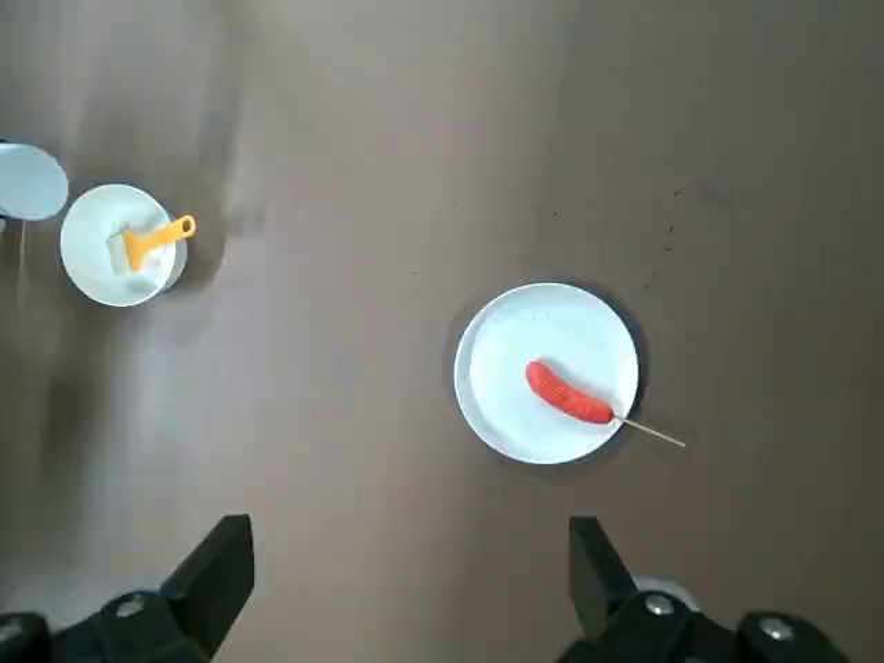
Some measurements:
[request] By how much, and which way, is the plate at [504, 366] off to the side of the gripper?
[reply] right by 2.7 in
[request] Does the sausage at [567, 395] lie on the left-hand or right-hand side of the gripper?
[reply] right
